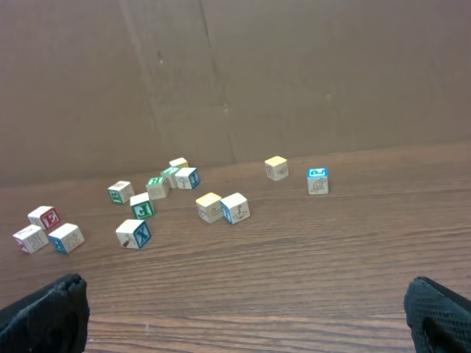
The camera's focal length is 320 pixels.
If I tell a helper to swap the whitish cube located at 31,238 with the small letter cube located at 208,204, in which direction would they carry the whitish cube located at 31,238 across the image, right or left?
Right.

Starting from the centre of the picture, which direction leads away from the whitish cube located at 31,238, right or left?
Right.

